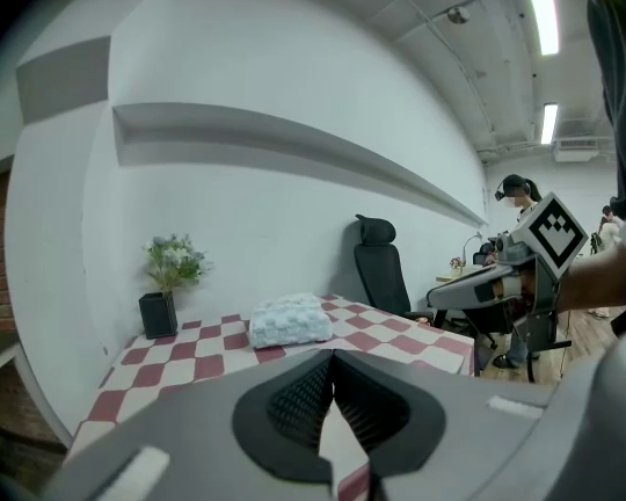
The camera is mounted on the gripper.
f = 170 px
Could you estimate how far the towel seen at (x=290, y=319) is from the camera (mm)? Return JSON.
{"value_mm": 384}

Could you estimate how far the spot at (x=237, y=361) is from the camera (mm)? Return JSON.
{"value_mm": 327}

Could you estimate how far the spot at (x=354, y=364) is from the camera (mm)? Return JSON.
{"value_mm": 82}

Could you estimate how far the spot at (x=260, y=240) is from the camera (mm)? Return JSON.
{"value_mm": 717}

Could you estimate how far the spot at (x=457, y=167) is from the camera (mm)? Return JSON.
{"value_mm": 1610}

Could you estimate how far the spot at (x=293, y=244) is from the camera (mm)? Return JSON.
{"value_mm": 789}

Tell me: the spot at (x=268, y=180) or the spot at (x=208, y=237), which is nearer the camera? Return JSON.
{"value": "spot at (x=208, y=237)"}

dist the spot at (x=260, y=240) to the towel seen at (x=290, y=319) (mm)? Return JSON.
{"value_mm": 422}

